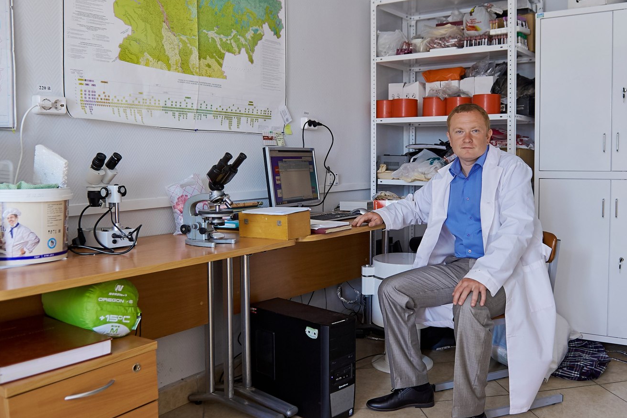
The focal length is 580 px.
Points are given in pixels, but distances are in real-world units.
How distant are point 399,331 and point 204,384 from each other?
3.17 ft

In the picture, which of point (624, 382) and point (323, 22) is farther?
point (323, 22)

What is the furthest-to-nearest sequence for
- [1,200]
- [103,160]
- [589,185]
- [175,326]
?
1. [589,185]
2. [175,326]
3. [103,160]
4. [1,200]

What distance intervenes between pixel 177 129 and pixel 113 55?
16.5 inches

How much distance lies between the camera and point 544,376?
97.1 inches

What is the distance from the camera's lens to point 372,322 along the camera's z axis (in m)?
3.59

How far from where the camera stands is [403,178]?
3637 millimetres

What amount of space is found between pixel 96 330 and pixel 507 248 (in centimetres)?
152

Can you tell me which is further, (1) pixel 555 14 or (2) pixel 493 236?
(1) pixel 555 14

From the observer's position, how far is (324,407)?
2.38 m

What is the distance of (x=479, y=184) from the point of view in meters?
2.57

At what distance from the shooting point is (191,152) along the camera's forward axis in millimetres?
2656

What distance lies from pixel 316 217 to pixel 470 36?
1.52 meters

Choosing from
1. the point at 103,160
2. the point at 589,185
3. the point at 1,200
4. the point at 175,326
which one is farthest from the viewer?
the point at 589,185

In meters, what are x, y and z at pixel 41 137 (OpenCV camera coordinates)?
(-0.97, -0.25, 2.09)

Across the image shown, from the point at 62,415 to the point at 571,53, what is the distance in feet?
9.80

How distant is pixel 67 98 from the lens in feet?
7.08

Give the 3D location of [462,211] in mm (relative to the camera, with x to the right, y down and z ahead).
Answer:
(669, 13, 2620)

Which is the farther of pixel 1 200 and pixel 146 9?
pixel 146 9

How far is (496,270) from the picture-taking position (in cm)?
223

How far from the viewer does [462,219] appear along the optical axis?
8.59 ft

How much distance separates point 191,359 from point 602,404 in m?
1.85

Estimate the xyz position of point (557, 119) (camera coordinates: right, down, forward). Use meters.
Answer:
(1.36, -0.50, 3.24)
